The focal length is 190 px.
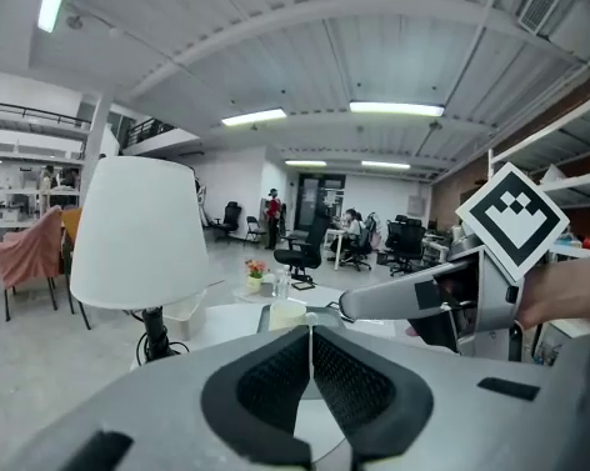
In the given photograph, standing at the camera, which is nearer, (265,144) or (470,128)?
(470,128)

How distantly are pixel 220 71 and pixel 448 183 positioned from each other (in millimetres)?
5246

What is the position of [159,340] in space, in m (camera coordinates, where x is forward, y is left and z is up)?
(0.260, 0.230, -0.175)

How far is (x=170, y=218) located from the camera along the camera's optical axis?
209 mm

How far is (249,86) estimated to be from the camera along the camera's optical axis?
2.430 meters

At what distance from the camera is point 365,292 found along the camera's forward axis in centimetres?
13.6

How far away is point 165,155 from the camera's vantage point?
213.59 inches

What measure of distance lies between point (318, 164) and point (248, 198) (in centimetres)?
205.4

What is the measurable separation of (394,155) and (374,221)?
214.4 cm

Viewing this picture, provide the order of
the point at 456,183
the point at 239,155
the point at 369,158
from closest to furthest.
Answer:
the point at 456,183 < the point at 369,158 < the point at 239,155

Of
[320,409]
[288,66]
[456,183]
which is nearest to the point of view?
[320,409]

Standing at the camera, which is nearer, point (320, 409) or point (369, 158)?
point (320, 409)

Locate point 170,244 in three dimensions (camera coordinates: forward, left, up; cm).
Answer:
(20.5, 14.8, -1.0)

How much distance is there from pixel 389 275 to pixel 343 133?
10.247 ft

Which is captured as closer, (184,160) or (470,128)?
(470,128)

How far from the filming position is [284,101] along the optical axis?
2.818m

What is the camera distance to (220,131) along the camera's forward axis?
12.928 feet

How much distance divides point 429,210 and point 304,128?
12.389ft

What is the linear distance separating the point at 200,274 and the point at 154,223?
0.093 meters

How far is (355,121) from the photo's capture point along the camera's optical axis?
119.11 inches

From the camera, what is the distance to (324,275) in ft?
9.980

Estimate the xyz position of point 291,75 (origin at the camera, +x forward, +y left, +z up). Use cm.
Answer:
(211.8, 7.8, 217.5)

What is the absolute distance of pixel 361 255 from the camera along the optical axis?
402.3 cm
